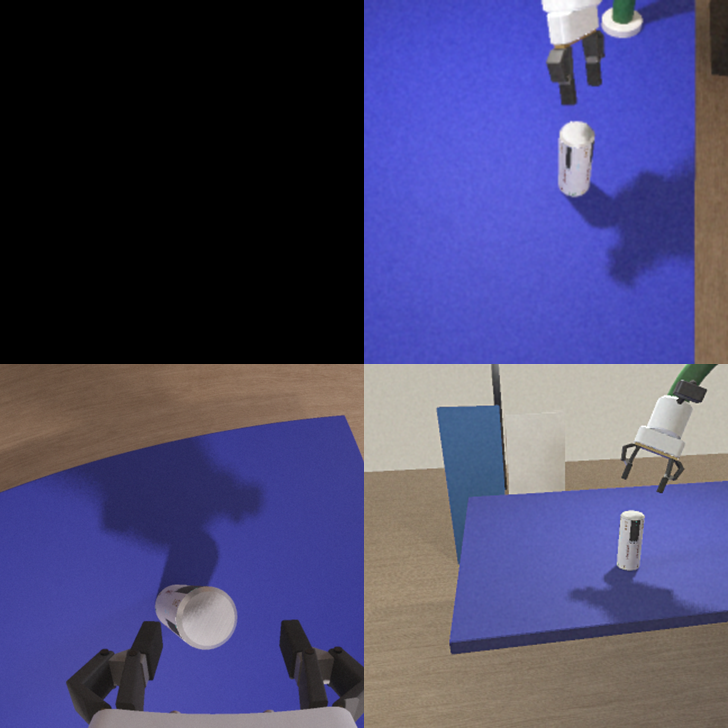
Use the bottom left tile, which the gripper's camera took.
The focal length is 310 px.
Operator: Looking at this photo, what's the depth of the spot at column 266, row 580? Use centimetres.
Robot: Roughly 41 cm from the viewpoint.
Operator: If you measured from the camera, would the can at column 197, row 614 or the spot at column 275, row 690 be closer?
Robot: The can at column 197, row 614 is closest.
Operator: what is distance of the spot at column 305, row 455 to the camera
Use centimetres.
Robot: The camera is 44 cm from the spot at column 305, row 455.
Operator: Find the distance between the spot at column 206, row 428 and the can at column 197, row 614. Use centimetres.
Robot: They're about 112 cm apart.
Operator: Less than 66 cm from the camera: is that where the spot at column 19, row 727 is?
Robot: yes
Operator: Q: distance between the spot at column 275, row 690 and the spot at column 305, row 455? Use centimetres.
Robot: ~36 cm
